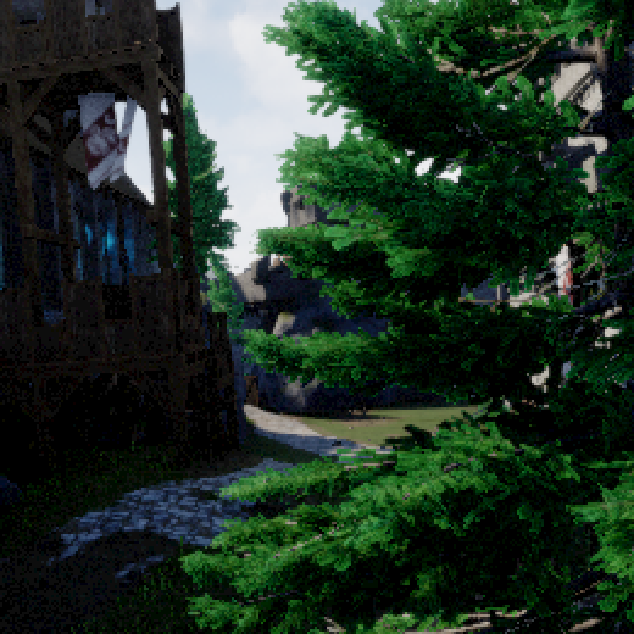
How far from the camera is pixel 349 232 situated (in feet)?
14.8

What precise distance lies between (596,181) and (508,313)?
2500 centimetres

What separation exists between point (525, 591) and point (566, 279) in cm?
831

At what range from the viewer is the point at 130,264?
4027cm

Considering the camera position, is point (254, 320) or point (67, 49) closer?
point (67, 49)

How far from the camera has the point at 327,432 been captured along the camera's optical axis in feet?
152

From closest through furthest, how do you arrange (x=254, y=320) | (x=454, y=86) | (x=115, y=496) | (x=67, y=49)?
(x=454, y=86) < (x=115, y=496) < (x=67, y=49) < (x=254, y=320)

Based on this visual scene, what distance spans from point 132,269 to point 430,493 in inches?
1510

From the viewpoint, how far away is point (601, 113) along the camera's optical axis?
5.25 metres

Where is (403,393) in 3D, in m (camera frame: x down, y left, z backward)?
(5.78, -5.86, -59.37)

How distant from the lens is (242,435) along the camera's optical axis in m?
42.9

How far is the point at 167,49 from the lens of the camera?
2320cm

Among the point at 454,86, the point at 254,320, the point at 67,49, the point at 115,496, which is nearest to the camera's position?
the point at 454,86

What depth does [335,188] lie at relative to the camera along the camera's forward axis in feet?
12.3

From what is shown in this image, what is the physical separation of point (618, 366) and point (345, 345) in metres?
1.74

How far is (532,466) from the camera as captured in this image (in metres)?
4.14

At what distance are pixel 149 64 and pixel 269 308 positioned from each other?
4298 cm

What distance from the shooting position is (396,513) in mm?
3289

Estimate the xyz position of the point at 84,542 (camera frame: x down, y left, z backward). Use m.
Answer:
(4.44, 4.60, -14.57)

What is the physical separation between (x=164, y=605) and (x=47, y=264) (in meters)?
20.2

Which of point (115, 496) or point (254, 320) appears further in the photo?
point (254, 320)

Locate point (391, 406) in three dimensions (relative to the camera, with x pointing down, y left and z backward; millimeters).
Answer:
(6288, -4687, -55736)
